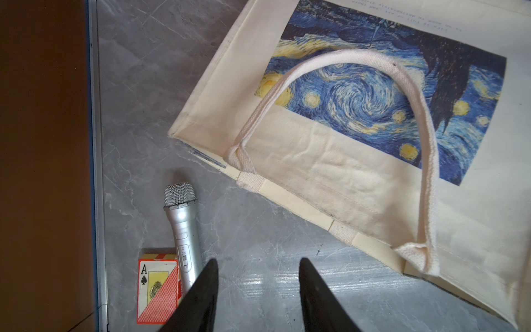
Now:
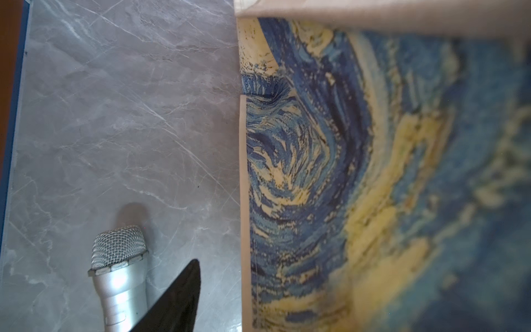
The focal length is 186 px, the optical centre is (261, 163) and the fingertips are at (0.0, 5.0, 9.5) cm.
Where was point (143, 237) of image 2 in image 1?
[193, 190]
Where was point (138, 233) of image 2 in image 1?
[191, 187]
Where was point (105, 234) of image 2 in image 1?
[172, 186]
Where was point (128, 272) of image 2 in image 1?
[187, 210]
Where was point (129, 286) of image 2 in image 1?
[187, 219]
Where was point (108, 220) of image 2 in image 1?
[168, 178]
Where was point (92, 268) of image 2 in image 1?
[166, 206]
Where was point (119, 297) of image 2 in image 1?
[182, 224]
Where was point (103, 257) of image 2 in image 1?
[173, 199]
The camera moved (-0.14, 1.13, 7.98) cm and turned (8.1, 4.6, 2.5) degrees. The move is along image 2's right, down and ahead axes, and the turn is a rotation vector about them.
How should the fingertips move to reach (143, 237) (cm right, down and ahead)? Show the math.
Same point in image 1: (193, 190)
Lens distortion: small
With the camera's turn undone = (193, 190) rotated by (-8.1, -4.6, -2.5) degrees = (175, 223)
Shift in x = 175 - 143 = 32 px
Pixels from centre = 175 - 261 = -86 px
Depth = (focal length × move right - pixels from centre × move ahead) / shift = (186 × (-0.14) - (-86) × 7.98) / 32 = (-26.04 - (-686.28)) / 32 = 660.24 / 32 = 20.6 cm
Right of the camera ≈ -13.1 cm
Down from the camera ≈ 7.7 cm
From the fingertips = (right, down, depth) - fingertips = (-13.1, 7.7, 20.6) - (0.0, 5.0, 9.5) = (-13.1, 2.7, 11.1) cm
Is that point where the fingertips would close? no
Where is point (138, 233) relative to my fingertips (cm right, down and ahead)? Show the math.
Same point in image 1: (191, 187)
Lens distortion: small
With the camera's turn undone = (191, 187) rotated by (-8.1, -4.6, -2.5) degrees = (173, 219)
Shift in x = 173 - 138 = 35 px
Pixels from centre = 173 - 261 = -88 px
Depth = (focal length × move right - pixels from centre × move ahead) / shift = (186 × (-0.14) - (-88) × 7.98) / 35 = (-26.04 - (-702.24)) / 35 = 676.2 / 35 = 19.3 cm
Right of the camera ≈ -12.7 cm
Down from the camera ≈ 6.8 cm
From the fingertips = (right, down, depth) - fingertips = (-12.7, 6.8, 19.3) - (0.0, 5.0, 9.5) = (-12.7, 1.8, 9.8) cm
Is that point where the fingertips would close? no
